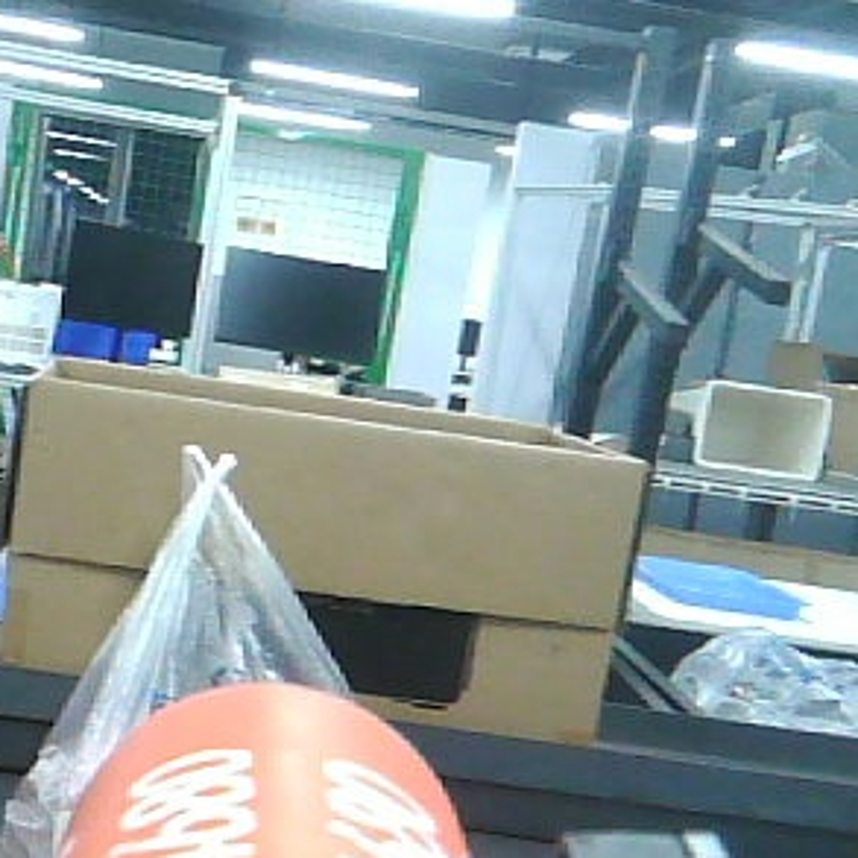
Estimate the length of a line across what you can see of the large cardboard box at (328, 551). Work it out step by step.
Physical size: about 44.5 cm
Edge pixels: (8, 506), (623, 593)
Size in the image = sqrt((623 - 8)^2 + (593 - 506)^2) = 621 px
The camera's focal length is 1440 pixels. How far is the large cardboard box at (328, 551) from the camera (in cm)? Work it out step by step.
Distance from the camera = focal length * physical size / size in the image = 1440 * 44.5 / 621 = 103.2 cm
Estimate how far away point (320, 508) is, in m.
1.01
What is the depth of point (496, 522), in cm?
103.2
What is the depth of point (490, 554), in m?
1.04
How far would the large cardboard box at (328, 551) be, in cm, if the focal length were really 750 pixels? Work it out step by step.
Distance from the camera = focal length * physical size / size in the image = 750 * 44.5 / 621 = 53.7 cm
